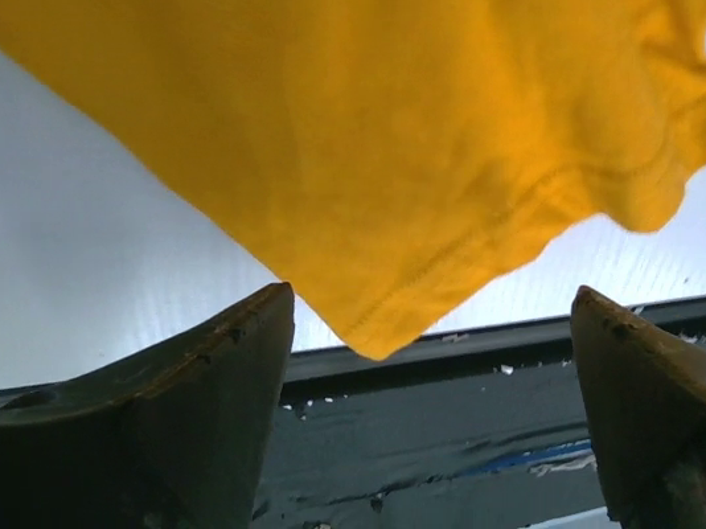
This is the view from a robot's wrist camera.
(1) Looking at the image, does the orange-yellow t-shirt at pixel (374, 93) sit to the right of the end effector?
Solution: no
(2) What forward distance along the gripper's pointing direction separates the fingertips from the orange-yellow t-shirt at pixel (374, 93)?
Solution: around 4.1 cm
